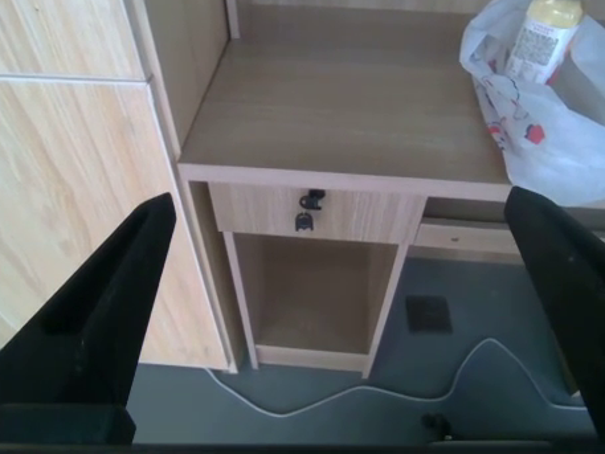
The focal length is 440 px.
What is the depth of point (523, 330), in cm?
106.1
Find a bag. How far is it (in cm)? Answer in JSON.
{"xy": [579, 130], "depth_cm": 41.4}
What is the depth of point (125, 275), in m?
0.10
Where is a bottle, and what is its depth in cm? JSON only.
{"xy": [555, 11], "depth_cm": 49.9}
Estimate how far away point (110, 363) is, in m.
0.09
